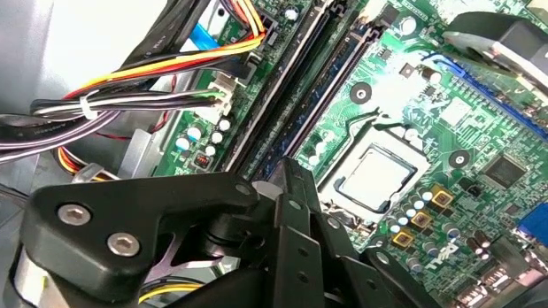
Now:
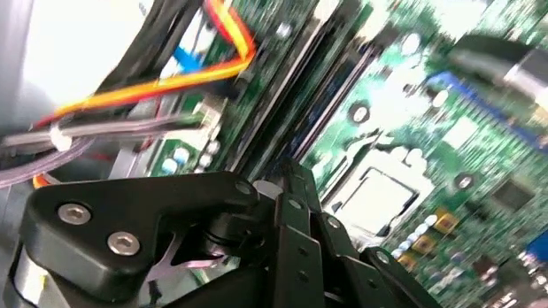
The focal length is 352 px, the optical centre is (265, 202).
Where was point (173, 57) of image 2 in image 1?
[191, 37]
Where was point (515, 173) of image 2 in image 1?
[506, 151]
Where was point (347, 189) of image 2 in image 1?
[348, 167]
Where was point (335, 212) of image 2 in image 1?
[337, 190]
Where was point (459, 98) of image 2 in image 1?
[453, 78]
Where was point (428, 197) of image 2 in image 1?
[424, 175]
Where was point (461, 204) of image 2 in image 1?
[456, 181]
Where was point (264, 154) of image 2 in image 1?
[272, 131]
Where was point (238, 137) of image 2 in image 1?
[247, 116]
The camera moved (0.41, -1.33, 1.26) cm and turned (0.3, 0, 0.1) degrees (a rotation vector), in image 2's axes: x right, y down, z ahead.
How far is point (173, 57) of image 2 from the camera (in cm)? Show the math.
In image 1: (191, 37)
Lens distortion: small
Corrected for the turn = (191, 37) rotated by (-0.3, 0, -0.1) degrees = (191, 39)
Parallax in x = 191 - 173 = 18 px
Pixels from centre = 191 - 265 = -74 px
Depth = (focal length * move right - pixels from centre * move ahead) / parallax = (352 * 0.41 - (-74) * 1.26) / 18 = (144.32 - (-93.24)) / 18 = 237.56 / 18 = 13.2 cm
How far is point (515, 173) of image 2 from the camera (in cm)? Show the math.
In image 1: (506, 151)
Lens distortion: small
Corrected for the turn = (506, 151) rotated by (-0.3, 0, -0.1) degrees = (506, 152)
Parallax in y = 152 - 173 = -21 px
Pixels from centre = 152 - 202 = -50 px
Depth = (focal length * move down - pixels from centre * move ahead) / parallax = (352 * (-1.33) - (-50) * 1.26) / (-21) = (-468.16 - (-63)) / (-21) = -405.16 / (-21) = 19.3 cm
